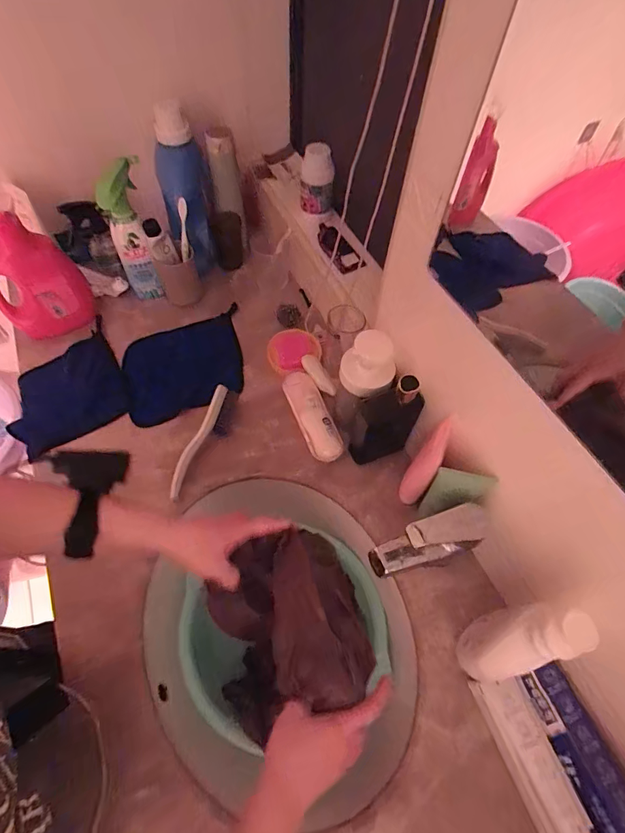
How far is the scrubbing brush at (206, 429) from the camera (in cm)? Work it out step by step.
Edge pixels: (230, 391), (172, 501)
Actual size parallel to the image plane ~ 19.6 cm
Size in pixels = sqrt((230 - 172)**2 + (501 - 391)**2) = 124 px
Focal length ~ 410 px
Depth = focal length * actual size / size in pixels = 410 * 19.6 / 124 = 64.8 cm
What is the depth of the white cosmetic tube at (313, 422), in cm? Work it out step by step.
Edge pixels: (292, 372), (333, 462)
Actual size parallel to the image plane ~ 16.4 cm
Size in pixels = sqrt((333 - 292)**2 + (462 - 372)**2) = 99 px
Depth = focal length * actual size / size in pixels = 410 * 16.4 / 99 = 67.9 cm
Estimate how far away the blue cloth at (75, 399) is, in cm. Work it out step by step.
Edge pixels: (7, 428), (121, 370)
Actual size parallel to the image plane ~ 22.0 cm
Size in pixels = sqrt((121 - 7)**2 + (428 - 370)**2) = 128 px
Depth = focal length * actual size / size in pixels = 410 * 22.0 / 128 = 70.5 cm
